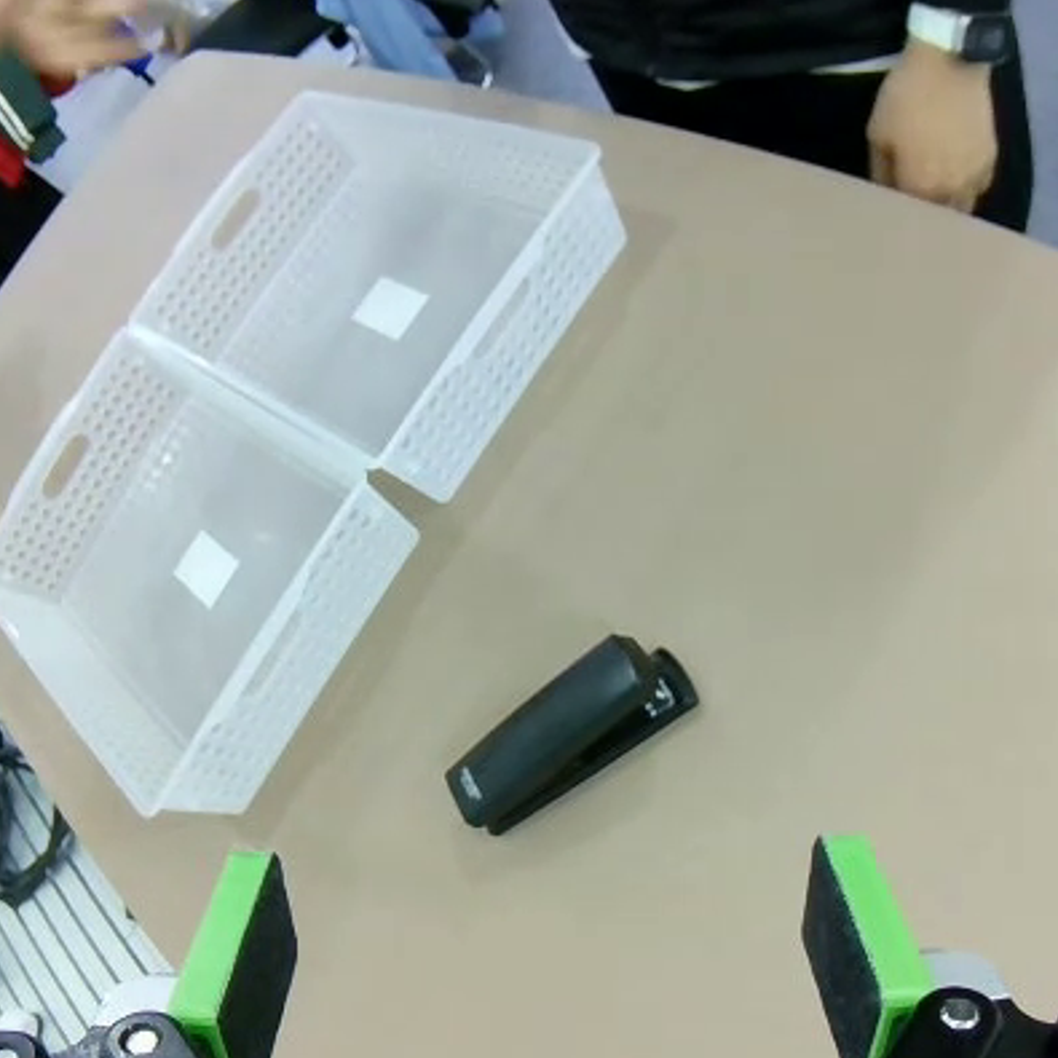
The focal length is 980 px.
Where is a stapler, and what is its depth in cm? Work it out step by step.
Location: (571, 735)
Edge pixels: (456, 803), (674, 657)
Size in the image = sqrt((674 - 456)**2 + (803 - 657)**2) = 262 px
Actual size ~ 12.1 cm
Distance from the camera = focal length * actual size / size in the image = 980 * 12.1 / 262 = 45.3 cm
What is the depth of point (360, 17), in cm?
182.7
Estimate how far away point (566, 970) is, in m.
0.428
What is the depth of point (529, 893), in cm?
44.8
